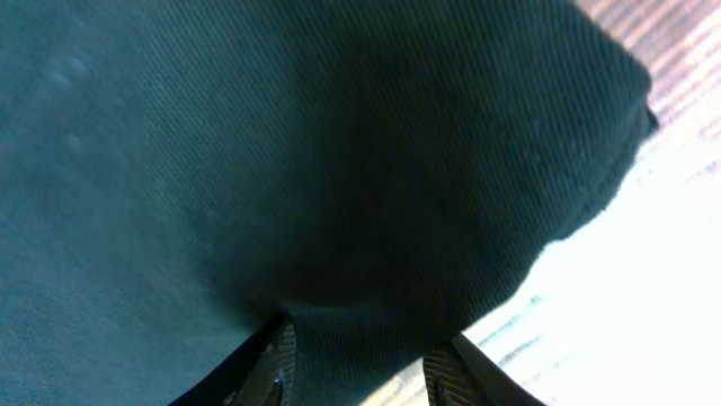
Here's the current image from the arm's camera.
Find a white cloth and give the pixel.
I'd need a view that shows the white cloth, and this one doesn't.
